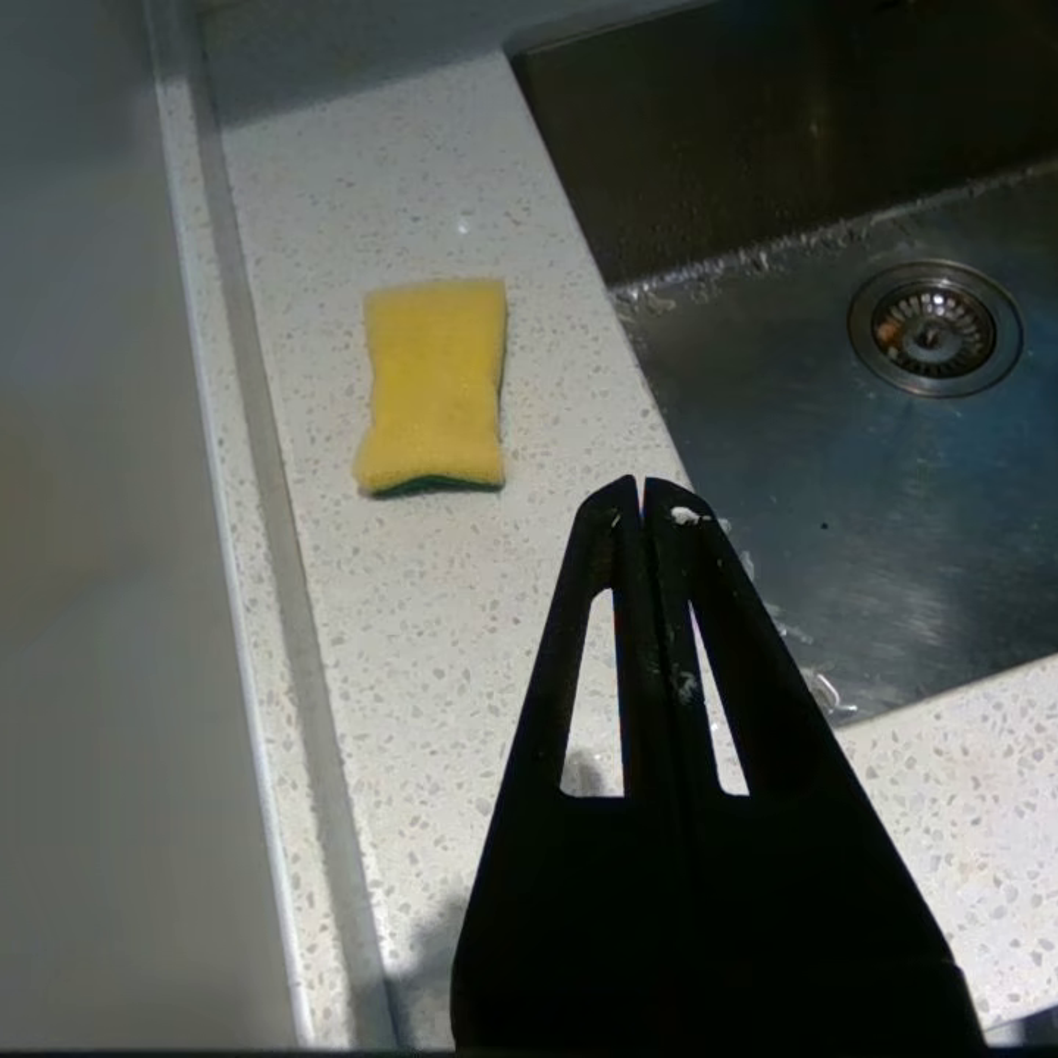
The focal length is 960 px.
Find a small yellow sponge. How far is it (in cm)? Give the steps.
Position in the image: (437, 321)
Opposite edges: (373, 386), (498, 388)
Size in pixels = √((498 − 373)² + (388 − 386)²) = 125 px
Actual size ≈ 5.1 cm
Depth = focal length × actual size ÷ size in pixels = 960 × 5.1 ÷ 125 = 39.2 cm
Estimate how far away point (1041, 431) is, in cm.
61.9
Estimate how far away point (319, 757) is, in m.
0.313
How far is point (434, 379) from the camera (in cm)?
37.9
